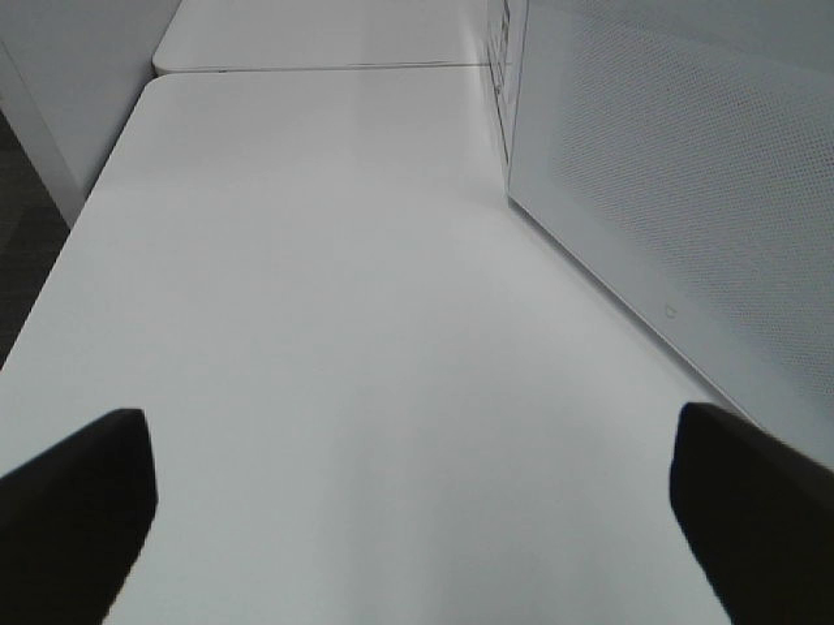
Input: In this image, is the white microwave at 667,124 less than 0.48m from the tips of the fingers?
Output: Yes
